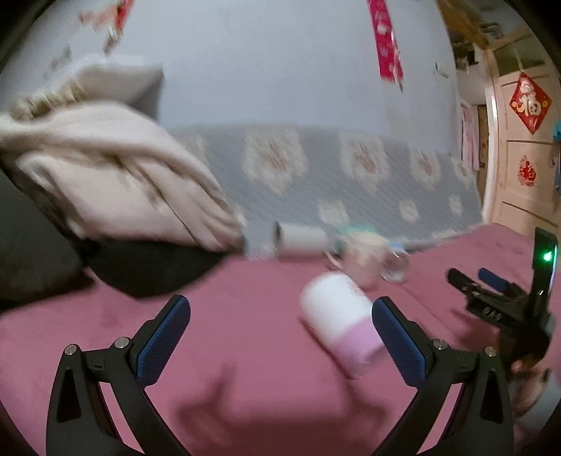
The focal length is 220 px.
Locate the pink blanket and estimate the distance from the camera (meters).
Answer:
(245, 368), 0.189 meters

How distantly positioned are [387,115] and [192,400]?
3.145 feet

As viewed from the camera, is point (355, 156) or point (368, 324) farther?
point (355, 156)

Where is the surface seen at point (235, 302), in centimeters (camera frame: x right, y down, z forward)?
(-6.5, 10.2, 30.4)

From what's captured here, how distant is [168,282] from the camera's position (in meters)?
0.300

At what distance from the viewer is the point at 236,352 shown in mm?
211

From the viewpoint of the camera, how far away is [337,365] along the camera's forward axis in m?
0.200

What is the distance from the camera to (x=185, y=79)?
0.554 m

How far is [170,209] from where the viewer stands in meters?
0.330

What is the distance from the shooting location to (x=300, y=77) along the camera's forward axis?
605 mm

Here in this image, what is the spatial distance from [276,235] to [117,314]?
1.249 ft

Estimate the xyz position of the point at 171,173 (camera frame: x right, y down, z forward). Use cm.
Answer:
(-18.5, -10.6, 33.0)

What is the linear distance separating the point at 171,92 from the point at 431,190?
1010mm

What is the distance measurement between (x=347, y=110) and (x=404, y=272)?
0.583 metres

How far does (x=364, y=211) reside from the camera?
2.042 feet

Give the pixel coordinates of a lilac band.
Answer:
(357, 342)

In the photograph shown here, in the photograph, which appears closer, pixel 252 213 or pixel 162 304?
pixel 162 304

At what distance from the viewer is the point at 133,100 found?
1.630ft

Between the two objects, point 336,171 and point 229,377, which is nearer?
point 229,377
